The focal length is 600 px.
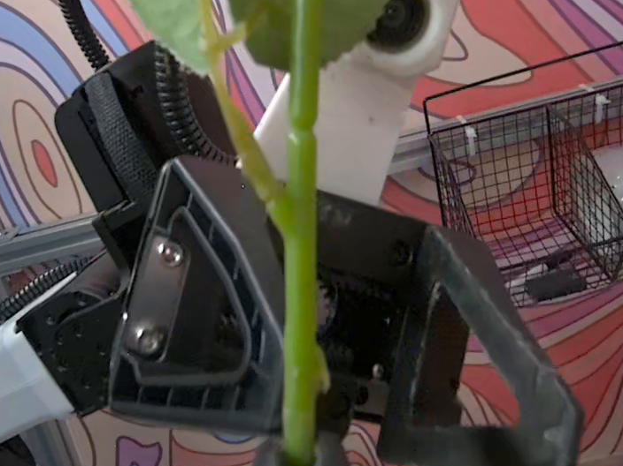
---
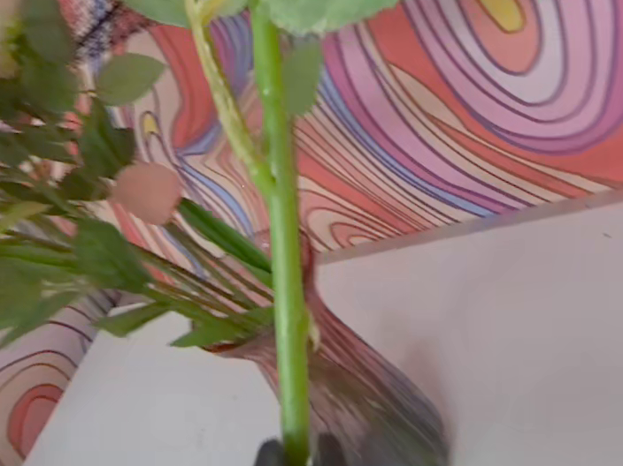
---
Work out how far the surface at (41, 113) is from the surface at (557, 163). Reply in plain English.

Best guess: 48.3cm.

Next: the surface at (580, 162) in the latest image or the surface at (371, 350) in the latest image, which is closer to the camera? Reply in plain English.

The surface at (371, 350) in the latest image is nearer the lens.

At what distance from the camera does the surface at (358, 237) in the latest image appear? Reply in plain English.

Close to 76.2cm.

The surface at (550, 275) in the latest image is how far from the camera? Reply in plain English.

It's about 56.1cm away.

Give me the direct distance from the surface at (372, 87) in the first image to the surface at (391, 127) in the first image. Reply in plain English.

Somewhere around 1.5cm.

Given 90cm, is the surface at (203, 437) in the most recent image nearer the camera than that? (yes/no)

yes

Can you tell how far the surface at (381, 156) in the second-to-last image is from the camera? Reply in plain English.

It's about 19.1cm away.

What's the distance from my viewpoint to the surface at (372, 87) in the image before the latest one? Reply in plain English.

Around 17.9cm.

